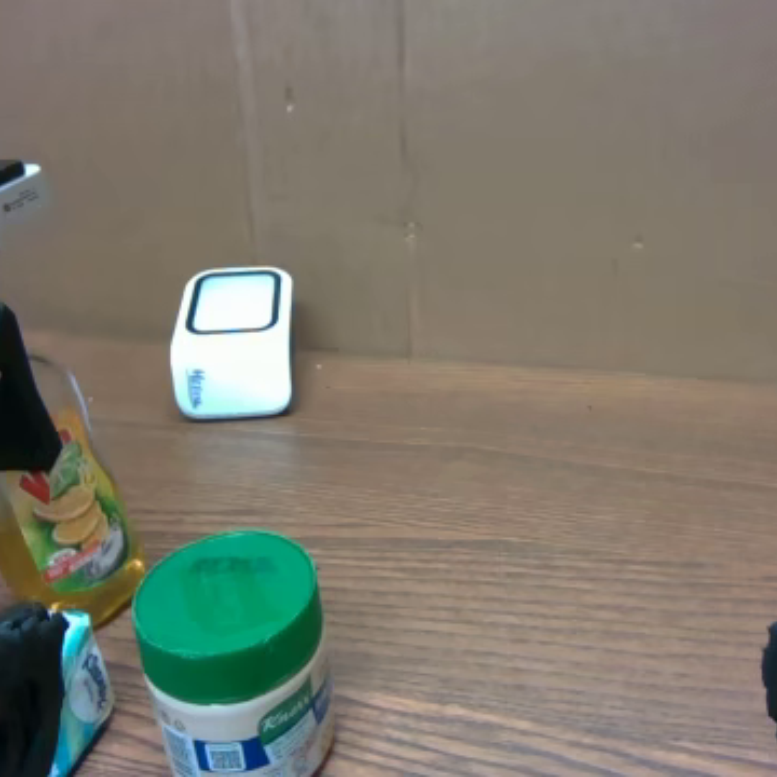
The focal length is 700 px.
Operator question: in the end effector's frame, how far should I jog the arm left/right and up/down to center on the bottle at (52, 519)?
Go 17 cm to the left and 11 cm down.
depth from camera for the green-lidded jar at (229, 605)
25 cm.
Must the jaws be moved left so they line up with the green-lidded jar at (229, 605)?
yes
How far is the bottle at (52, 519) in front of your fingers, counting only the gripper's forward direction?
19 cm from the fingertips.
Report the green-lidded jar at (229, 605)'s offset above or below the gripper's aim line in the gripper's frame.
Move 10 cm down.
